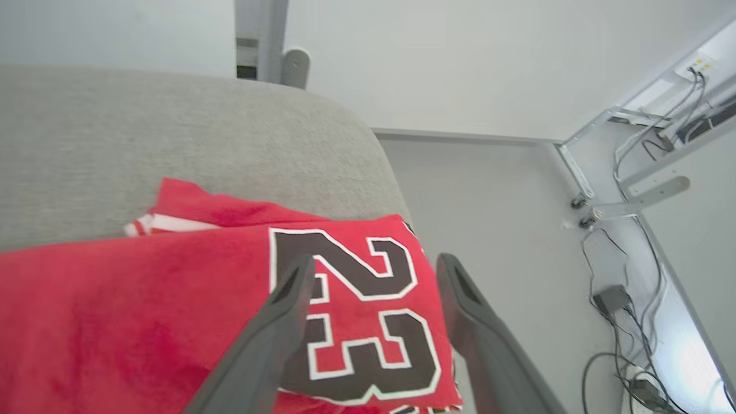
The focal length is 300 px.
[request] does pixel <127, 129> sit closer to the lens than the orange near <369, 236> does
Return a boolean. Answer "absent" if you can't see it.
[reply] absent
[request] Give the depth of pixel <216, 302> relative to the camera. Report lengths in centimetres.
[reply] The range from the camera to pixel <216, 302> is 16.1 cm.
[request] Camera distance of pixel <97, 237>? Report lengths in centimetres.
[reply] The scene depth at pixel <97, 237> is 19.6 cm.
[request] Locate the garment and estimate the distance from the camera (centimetres). Answer "absent" if you can't see it.
[reply] <131, 296>, 14.5 cm
